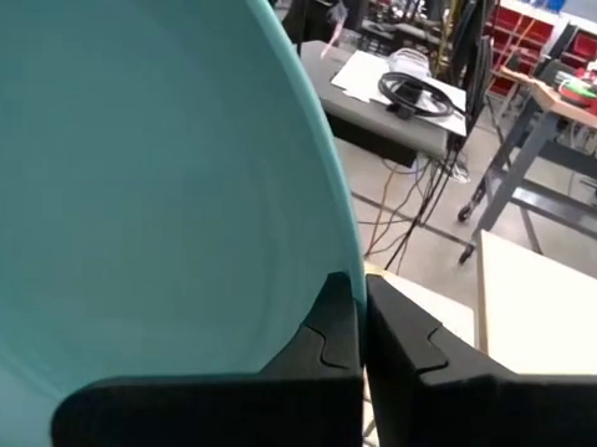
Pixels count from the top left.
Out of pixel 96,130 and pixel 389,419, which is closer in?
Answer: pixel 389,419
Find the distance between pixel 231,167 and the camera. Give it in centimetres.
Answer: 12.1
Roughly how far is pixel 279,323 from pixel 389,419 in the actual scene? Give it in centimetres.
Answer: 6.3
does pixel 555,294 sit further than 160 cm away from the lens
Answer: no
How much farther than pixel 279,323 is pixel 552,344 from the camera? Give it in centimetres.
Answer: 47.6
